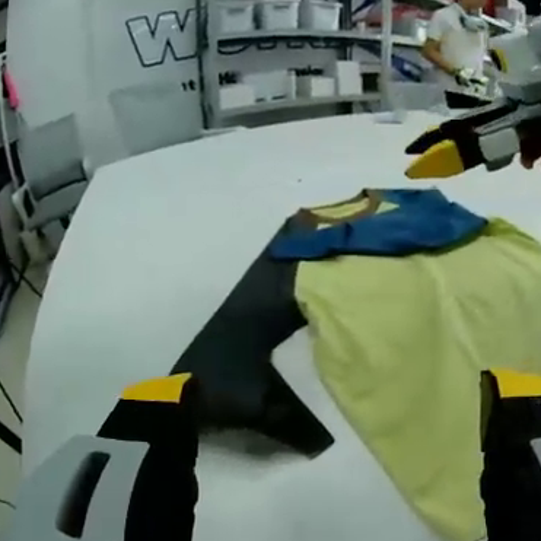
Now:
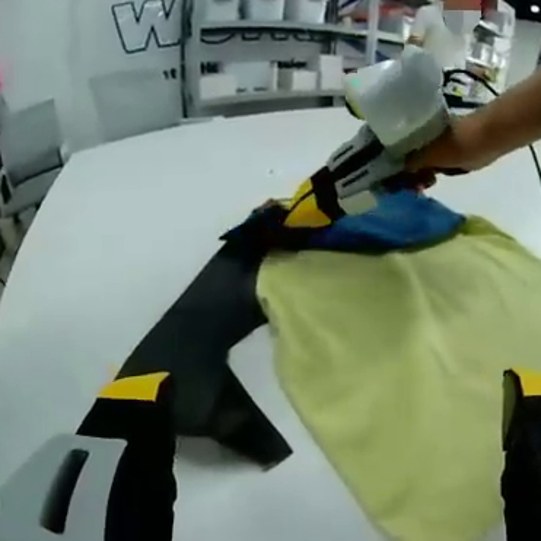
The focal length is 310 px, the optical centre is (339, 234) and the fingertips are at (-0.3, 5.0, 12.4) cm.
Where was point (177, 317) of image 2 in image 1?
[222, 321]
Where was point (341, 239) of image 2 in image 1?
[371, 244]
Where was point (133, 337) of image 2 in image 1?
[182, 342]
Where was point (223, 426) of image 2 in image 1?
[270, 419]
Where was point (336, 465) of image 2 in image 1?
[374, 452]
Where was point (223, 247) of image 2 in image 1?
[261, 255]
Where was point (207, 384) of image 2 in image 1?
[254, 381]
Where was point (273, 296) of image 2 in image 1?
[311, 299]
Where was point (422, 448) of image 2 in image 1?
[451, 433]
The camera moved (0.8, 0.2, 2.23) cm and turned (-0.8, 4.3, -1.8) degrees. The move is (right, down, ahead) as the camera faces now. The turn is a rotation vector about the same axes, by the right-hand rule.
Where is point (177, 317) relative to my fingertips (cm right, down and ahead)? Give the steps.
Same point in image 1: (222, 321)
Lens distortion: too large to triangulate
Estimated depth ≈ 23.7 cm
Right of the camera ≈ -14.2 cm
Down from the camera ≈ 7.2 cm
From the fingertips = (right, down, depth) − fingertips = (-14.2, 7.2, 23.7) − (-0.3, 5.0, 12.4) = (-13.9, 2.2, 11.3) cm
Between the fingers? no
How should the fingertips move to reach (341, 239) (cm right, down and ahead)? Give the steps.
Same point in image 1: (371, 244)
Lens distortion: small
Without the rotation = (371, 244) rotated by (0.8, -4.3, 1.8) degrees = (347, 240)
Parallax in x = 347 − 341 = 6 px, too small to triangulate
Estimated depth ≈ 35.4 cm
Right of the camera = (x − centre x) × depth ÷ focal length = (341 − 339) × 35.4 ÷ 310 = 0.2 cm
Down from the camera = (y − centre y) × depth ÷ focal length = (239 − 234) × 35.4 ÷ 310 = 0.6 cm
From the fingertips = (right, down, depth) − fingertips = (0.2, 0.6, 35.4) − (-0.3, 5.0, 12.4) = (0.5, -4.4, 23.0) cm
Between the fingers? no
